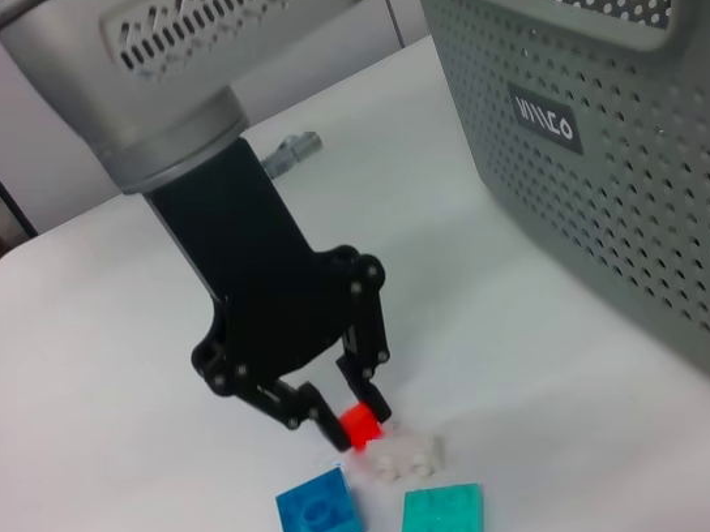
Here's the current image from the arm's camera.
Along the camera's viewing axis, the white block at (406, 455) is 35 cm out.
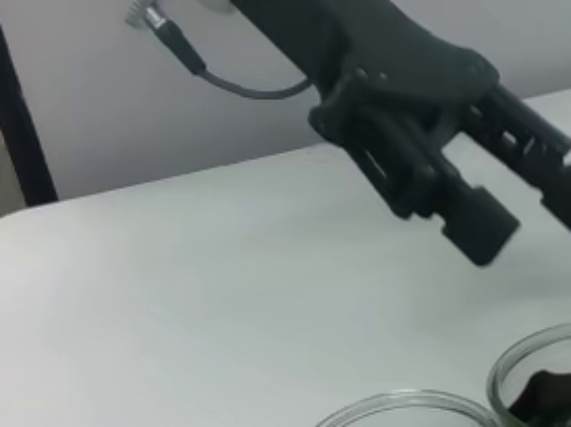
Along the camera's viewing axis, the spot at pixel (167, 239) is 70 cm out.
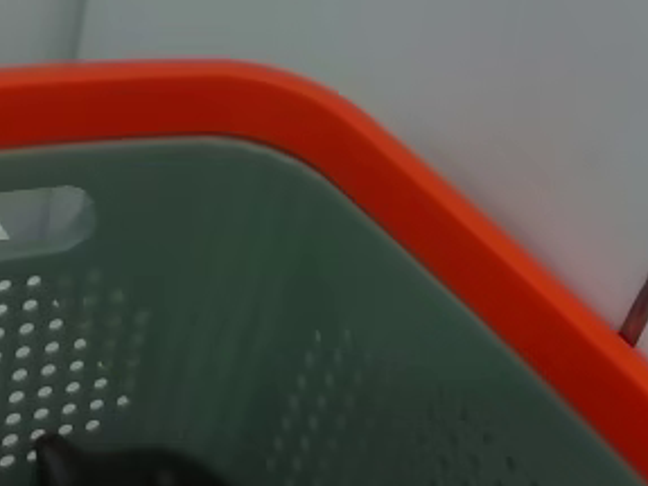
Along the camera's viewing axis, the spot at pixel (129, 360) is 48 cm out.
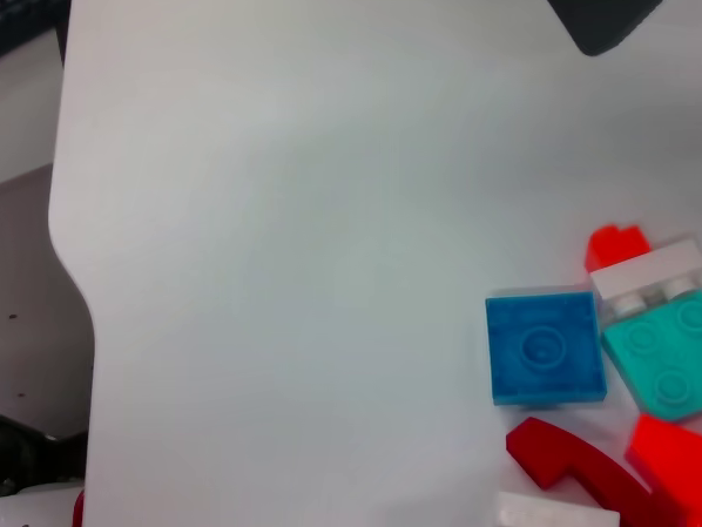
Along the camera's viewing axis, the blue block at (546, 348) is 21 cm out.
